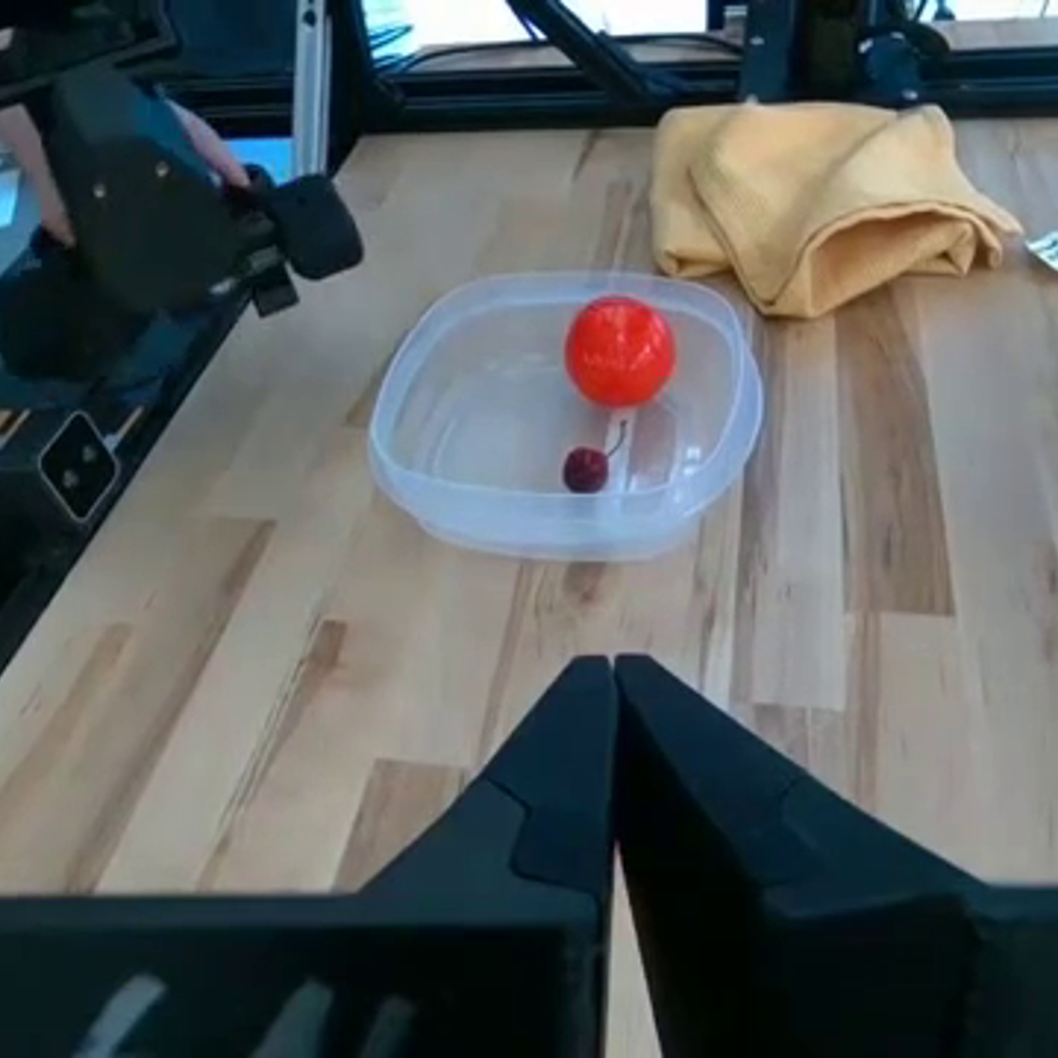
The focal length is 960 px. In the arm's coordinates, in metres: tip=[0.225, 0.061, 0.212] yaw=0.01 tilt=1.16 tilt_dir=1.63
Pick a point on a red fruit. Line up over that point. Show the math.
Red fruit: at (586, 465)
Where the gripper would land: below the image
Offset right in the image ≈ -0.007 m
Offset up in the image ≈ 0.278 m
Image right, in the arm's axes = (cos(yaw), sin(yaw)) = (cos(0.01), sin(0.01)) = (1.000, 0.010)
Image up, in the arm's axes = (-sin(yaw), cos(yaw)) = (-0.010, 1.000)
Move = offset right × image right + offset up × image up = -0.007 × (1.000, 0.010) + 0.278 × (-0.010, 1.000) = (-0.010, 0.278) m
Target = tip + move = (0.225, 0.061) + (-0.010, 0.278) = (0.215, 0.339) m
Distance to move = √((-0.010)² + 0.278²) = 0.278 m
Lined up before moving (within 0.02 m)? 0.278 ≥ 0.02, so no
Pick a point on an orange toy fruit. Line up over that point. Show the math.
Orange toy fruit: at (618, 351)
Where the gripper would land: below the image
Offset right in the image ≈ 0.013 m
Offset up in the image ≈ 0.325 m
Image right, in the arm's axes = (cos(yaw), sin(yaw)) = (cos(0.01), sin(0.01)) = (1.000, 0.010)
Image up, in the arm's axes = (-sin(yaw), cos(yaw)) = (-0.010, 1.000)
Move = offset right × image right + offset up × image up = 0.013 × (1.000, 0.010) + 0.325 × (-0.010, 1.000) = (0.010, 0.325) m
Target = tip + move = (0.225, 0.061) + (0.010, 0.325) = (0.235, 0.386) m
Distance to move = √(0.010² + 0.325²) = 0.325 m
Lined up before moving (within 0.02 m)? 0.325 ≥ 0.02, so no
